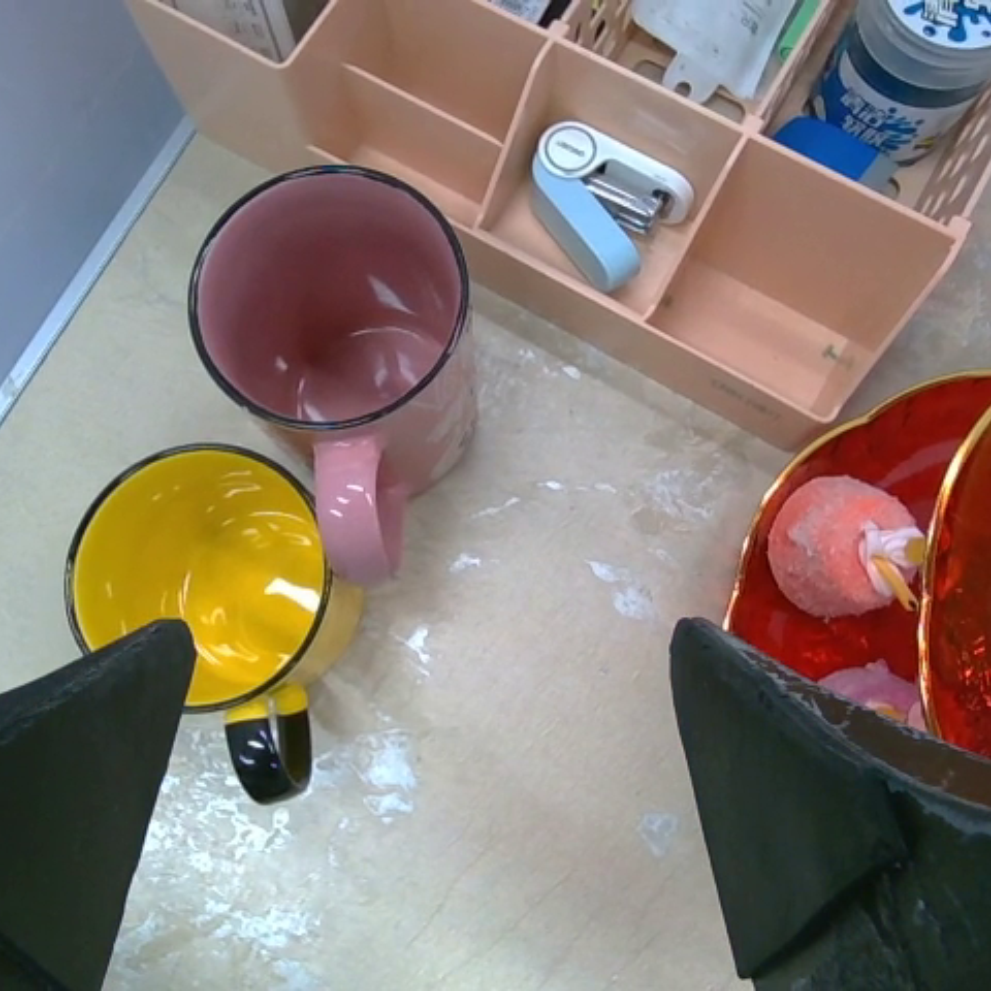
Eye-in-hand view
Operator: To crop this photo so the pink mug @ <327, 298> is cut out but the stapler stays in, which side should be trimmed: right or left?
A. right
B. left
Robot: B
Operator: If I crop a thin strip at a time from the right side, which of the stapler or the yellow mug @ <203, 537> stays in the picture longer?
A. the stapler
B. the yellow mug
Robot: B
